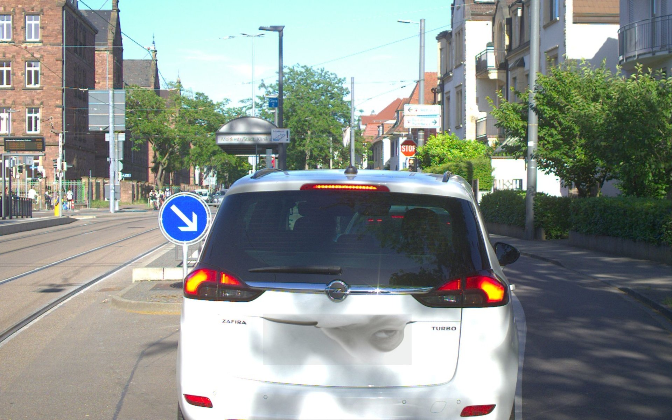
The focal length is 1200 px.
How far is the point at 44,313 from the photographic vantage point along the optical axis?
14764 millimetres

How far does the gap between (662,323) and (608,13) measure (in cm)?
3701

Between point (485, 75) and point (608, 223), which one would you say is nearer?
point (608, 223)

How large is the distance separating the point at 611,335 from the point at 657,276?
27.3 feet

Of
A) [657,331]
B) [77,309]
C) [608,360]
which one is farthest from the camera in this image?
[77,309]

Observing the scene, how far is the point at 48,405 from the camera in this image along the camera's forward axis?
8.38 meters

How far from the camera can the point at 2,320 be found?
13798 mm

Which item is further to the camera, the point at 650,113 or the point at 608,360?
the point at 650,113

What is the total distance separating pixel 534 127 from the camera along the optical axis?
34894 mm

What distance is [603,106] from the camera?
30.5 m

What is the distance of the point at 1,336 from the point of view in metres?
12.3

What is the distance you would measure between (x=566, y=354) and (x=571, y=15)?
133 feet

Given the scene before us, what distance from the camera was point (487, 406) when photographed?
5752mm

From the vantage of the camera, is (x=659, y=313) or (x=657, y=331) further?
(x=659, y=313)

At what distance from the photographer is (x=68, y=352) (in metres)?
11.3

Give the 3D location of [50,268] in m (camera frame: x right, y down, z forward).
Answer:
(-5.38, 1.18, 22.80)

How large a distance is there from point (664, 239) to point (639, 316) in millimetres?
9522

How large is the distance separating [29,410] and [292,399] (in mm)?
3088

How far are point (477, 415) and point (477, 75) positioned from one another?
203 ft

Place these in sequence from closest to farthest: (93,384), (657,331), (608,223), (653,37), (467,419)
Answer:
1. (467,419)
2. (93,384)
3. (657,331)
4. (608,223)
5. (653,37)

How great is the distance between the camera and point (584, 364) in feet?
35.8

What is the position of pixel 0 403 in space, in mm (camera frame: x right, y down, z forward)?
(-2391, 1405, 8602)

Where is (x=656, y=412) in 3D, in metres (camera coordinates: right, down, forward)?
(2.33, 1.49, 8.67)
